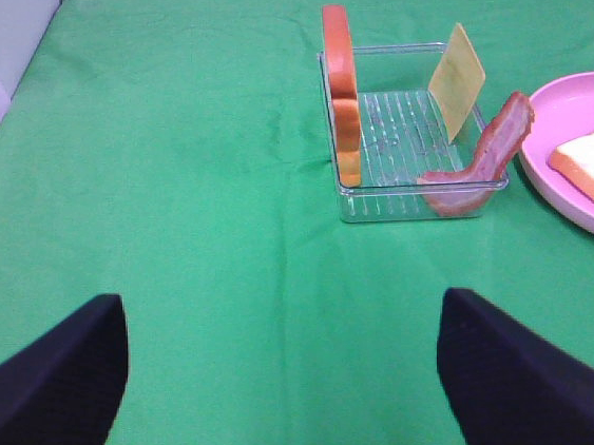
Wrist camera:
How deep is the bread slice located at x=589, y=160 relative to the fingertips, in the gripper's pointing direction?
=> 0.319 m
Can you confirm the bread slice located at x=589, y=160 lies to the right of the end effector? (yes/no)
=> yes
